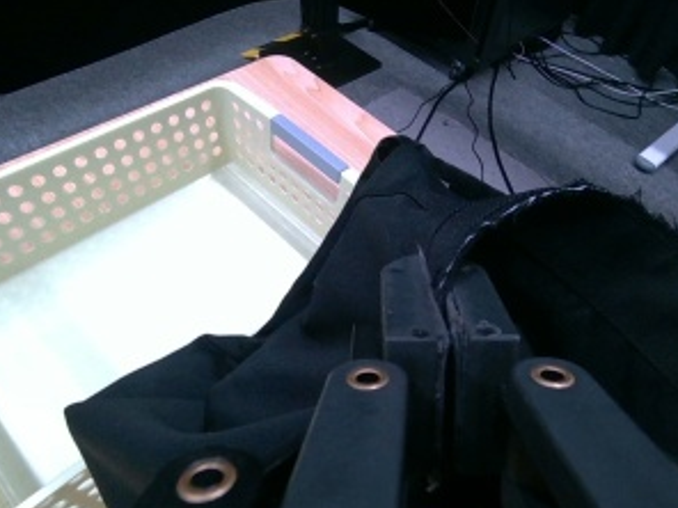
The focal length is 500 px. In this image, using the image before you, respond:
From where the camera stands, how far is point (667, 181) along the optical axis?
58.26 inches

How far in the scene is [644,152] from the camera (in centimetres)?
150.4

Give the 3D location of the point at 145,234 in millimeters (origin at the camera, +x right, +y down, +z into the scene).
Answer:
(-156, -16, 419)

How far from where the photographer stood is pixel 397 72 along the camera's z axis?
1.772 m

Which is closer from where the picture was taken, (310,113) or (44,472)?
(44,472)

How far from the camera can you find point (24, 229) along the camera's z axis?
374 mm

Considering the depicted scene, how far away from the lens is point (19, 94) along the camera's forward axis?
61.00 inches

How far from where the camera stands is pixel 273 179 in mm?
437

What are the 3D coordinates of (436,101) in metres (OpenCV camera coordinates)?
(0.332, -0.516, 1.668)

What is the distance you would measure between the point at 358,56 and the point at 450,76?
13.16 inches

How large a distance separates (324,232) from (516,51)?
68.00 inches

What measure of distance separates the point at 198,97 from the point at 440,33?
56.90 inches

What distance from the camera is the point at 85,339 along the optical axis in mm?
362

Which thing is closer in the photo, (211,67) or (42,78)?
(42,78)

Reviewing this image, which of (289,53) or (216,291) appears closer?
(216,291)

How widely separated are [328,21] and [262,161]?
1.382 meters

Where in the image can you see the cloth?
(278, 364)

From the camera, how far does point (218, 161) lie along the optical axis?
0.462 meters
